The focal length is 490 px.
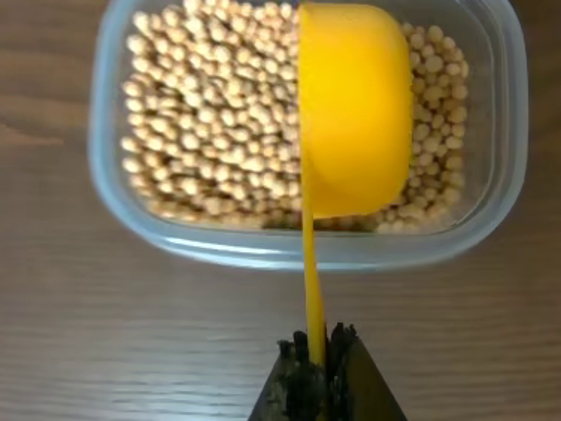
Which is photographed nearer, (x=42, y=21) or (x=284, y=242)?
(x=284, y=242)

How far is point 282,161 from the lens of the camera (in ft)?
0.654

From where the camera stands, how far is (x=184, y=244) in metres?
0.178

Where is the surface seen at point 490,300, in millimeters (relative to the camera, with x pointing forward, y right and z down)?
(235, 104, 45)

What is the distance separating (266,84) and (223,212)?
2.29 inches

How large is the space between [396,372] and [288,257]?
0.101 metres

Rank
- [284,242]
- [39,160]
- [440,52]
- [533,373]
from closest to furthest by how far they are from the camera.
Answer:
[284,242]
[440,52]
[533,373]
[39,160]

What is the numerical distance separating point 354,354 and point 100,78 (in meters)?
0.149

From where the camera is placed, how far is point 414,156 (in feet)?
0.688

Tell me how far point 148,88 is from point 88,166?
0.086m

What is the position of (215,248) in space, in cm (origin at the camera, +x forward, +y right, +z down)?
(17.8, -2.3, 1.4)

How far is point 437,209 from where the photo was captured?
204 millimetres

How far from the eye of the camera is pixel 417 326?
0.777 ft

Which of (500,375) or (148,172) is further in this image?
(500,375)

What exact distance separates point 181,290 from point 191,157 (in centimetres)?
8.3

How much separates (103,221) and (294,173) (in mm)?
114

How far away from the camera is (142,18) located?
189mm

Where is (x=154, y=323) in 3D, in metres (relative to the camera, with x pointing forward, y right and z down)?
(0.248, -0.063, 0.057)

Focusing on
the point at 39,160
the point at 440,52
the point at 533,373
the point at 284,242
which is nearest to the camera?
the point at 284,242

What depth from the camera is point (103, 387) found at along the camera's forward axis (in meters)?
0.247

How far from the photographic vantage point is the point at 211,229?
181 millimetres

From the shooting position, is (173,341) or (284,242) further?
(173,341)

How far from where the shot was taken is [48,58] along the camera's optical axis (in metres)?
0.266
